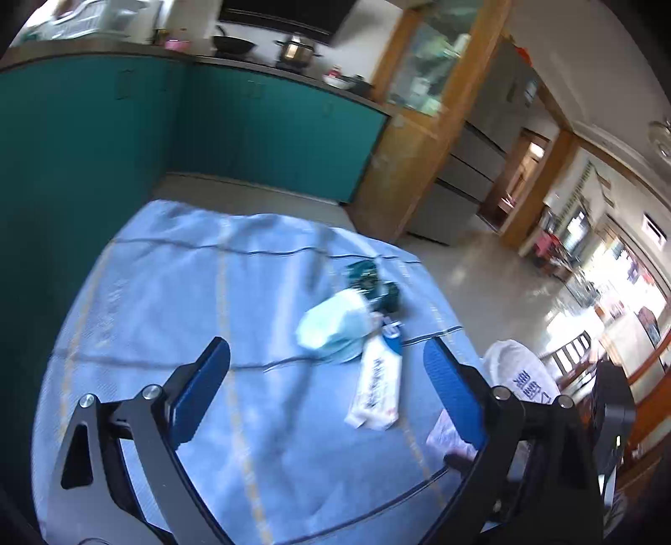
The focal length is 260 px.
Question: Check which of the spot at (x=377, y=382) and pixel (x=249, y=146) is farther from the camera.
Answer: Pixel (x=249, y=146).

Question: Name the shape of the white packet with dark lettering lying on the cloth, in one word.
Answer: Rectangular

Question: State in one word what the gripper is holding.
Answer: Nothing

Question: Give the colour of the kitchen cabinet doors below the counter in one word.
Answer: Teal

